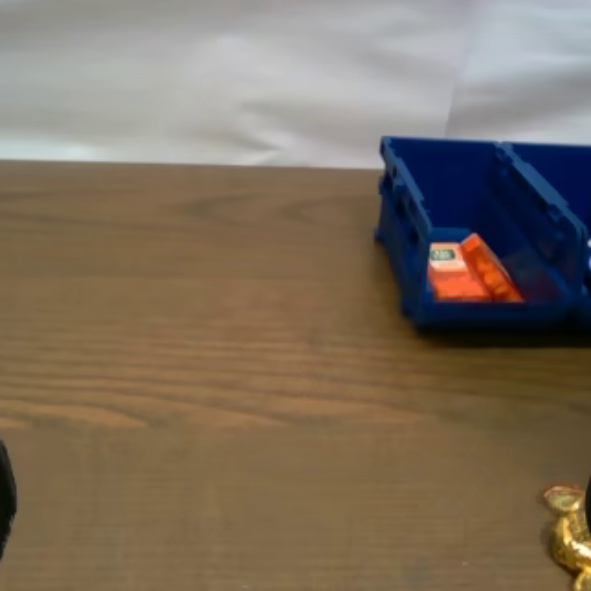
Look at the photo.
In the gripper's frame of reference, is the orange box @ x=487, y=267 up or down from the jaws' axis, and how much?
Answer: 4.5 in down
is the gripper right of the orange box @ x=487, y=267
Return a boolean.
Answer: false
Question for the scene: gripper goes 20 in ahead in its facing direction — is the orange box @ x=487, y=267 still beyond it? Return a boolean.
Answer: false
